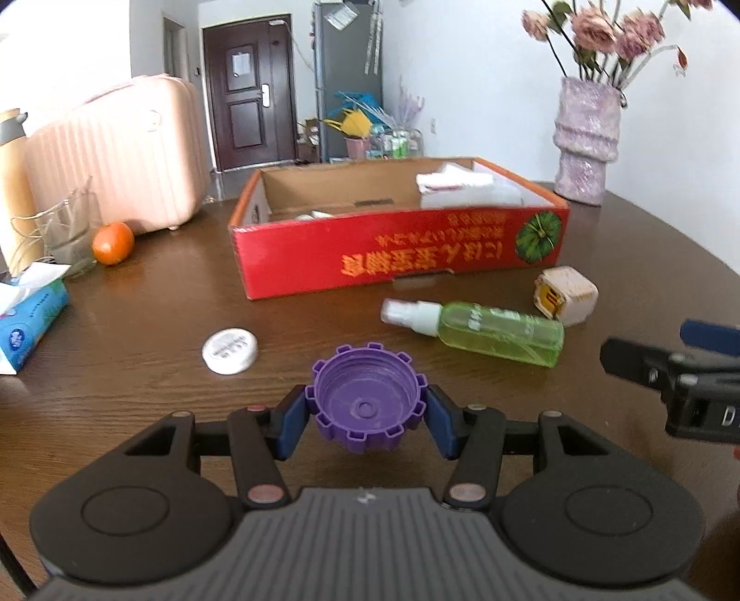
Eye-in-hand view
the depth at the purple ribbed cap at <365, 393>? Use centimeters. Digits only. 15.0
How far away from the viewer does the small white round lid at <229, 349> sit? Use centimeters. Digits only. 23.3
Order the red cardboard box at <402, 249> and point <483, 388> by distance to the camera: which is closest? point <483, 388>
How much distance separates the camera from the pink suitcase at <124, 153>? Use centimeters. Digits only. 36.1
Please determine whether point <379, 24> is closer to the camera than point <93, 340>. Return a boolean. false
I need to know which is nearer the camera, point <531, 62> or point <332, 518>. point <332, 518>
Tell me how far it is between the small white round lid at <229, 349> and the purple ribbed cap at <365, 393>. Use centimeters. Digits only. 12.9
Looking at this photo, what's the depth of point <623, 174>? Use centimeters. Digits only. 61.7
